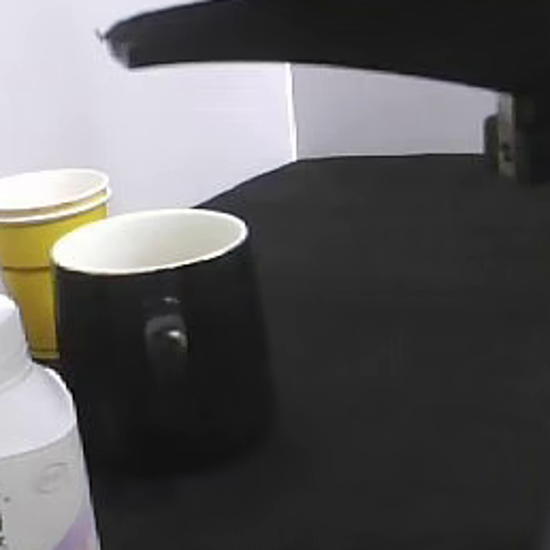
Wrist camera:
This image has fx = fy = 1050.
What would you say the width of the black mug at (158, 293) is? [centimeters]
My estimate is 8.0 cm.
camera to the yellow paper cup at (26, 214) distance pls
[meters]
Somewhere near 0.497 m.
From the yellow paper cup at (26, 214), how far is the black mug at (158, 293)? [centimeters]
Best guess: 13.9 cm.
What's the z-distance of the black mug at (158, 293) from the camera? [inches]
Its depth is about 15.2 in.
